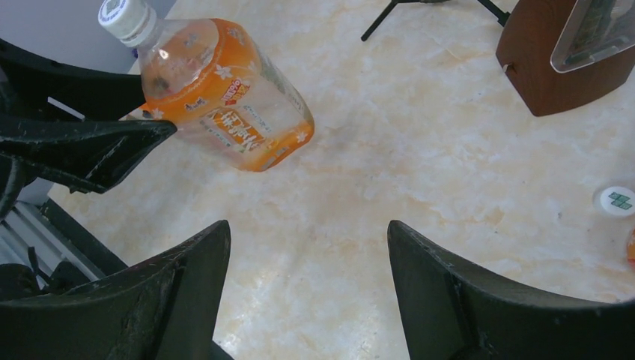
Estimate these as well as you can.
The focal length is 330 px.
To center on the bottle seen at <217, 89>, the arm must translate left.
From the fingertips, the distance to the cap seen at <614, 202> comes to 313 mm.
The remaining forward travel before the fingers are even with the bottle seen at <217, 89> is 129 mm.
